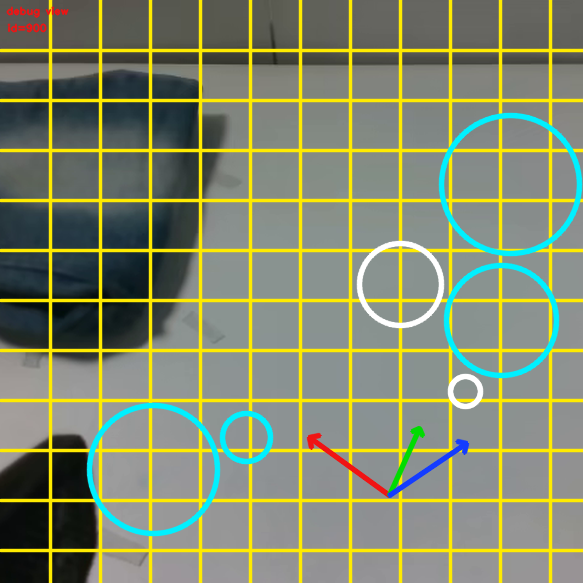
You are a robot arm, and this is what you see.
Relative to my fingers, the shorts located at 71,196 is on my left.
